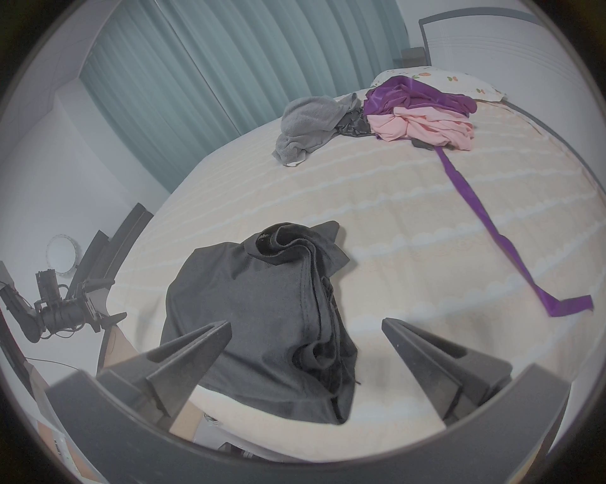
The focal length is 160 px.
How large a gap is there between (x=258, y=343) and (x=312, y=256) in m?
0.107

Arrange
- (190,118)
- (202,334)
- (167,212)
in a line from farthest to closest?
(190,118) → (167,212) → (202,334)

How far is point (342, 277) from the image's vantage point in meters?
0.172

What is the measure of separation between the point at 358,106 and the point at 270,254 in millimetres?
488

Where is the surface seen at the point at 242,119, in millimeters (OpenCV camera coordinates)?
(-568, -1165, 1268)

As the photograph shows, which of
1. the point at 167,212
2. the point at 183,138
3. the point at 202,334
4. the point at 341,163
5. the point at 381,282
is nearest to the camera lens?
the point at 202,334

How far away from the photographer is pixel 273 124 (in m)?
0.911

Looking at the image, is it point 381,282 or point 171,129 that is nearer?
point 381,282

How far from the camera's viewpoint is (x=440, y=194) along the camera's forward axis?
0.179 meters

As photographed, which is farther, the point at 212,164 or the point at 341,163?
the point at 212,164

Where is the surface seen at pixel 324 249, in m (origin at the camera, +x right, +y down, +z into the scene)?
(0.024, 0.007, 0.173)

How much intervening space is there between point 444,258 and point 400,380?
4.85 inches

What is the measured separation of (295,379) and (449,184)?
0.306 meters

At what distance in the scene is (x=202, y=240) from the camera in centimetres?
34.1

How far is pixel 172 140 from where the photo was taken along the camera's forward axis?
1376 millimetres

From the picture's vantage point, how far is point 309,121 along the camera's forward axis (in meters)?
0.354

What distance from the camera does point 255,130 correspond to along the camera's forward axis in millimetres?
1048

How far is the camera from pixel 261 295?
6.84 inches

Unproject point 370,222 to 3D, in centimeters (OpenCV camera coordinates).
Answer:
(8.6, -2.6, 19.9)

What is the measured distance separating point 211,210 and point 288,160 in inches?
9.86

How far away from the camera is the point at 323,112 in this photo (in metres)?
0.358

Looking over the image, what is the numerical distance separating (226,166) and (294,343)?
75.7 cm

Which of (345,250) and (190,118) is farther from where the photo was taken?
(190,118)
